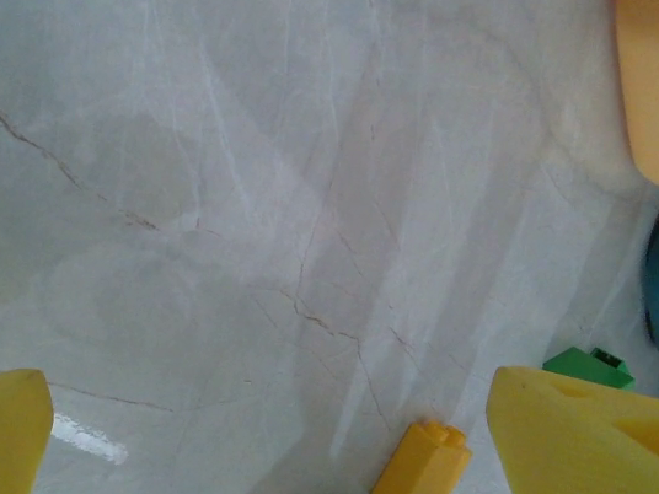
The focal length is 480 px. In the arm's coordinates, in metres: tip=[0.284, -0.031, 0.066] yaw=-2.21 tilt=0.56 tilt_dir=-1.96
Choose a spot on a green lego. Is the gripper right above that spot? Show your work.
Green lego: pixel (598, 366)
Going straight down, the gripper lands at: (172, 291)
Offset right in the image ≈ 0.223 m
Offset up in the image ≈ -0.099 m
Image right, in the arm's axes = (cos(yaw), sin(yaw)) = (cos(-2.21), sin(-2.21)) = (-0.597, -0.803)
Image up, in the arm's axes = (-sin(yaw), cos(yaw)) = (0.803, -0.597)
Move = offset right × image right + offset up × image up = 0.223 × (-0.597, -0.803) + (-0.099) × (0.803, -0.597) = (-0.213, -0.120) m
New position = tip + move = (0.284, -0.031) + (-0.213, -0.120) = (0.071, -0.151) m
Length of the move = √((-0.213)² + (-0.120)²) = 0.244 m
Lined up (within 0.02 m)? 0.244 ≥ 0.02, so no
